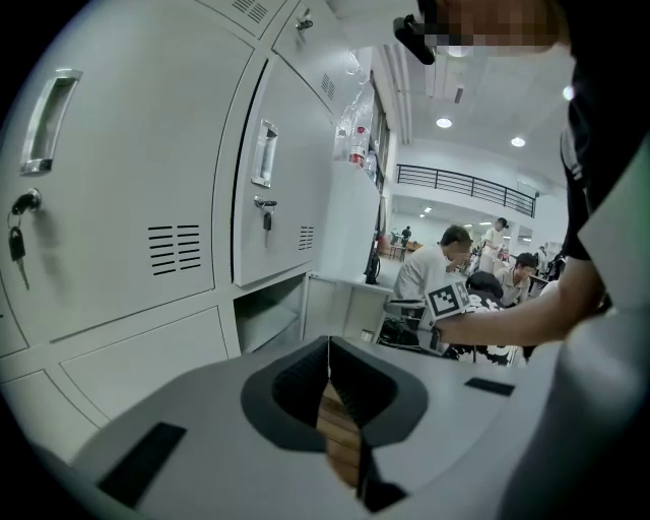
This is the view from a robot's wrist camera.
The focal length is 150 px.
The range from the camera to the open door at (345, 309) is 47.9 centimeters.
Of the spot at pixel (454, 155) and the spot at pixel (423, 271), the one sitting further away is the spot at pixel (454, 155).
The spot at pixel (293, 322) is at a depth of 53.4 centimeters.
The camera is separated from the spot at pixel (242, 255) by 22.6 centimeters.
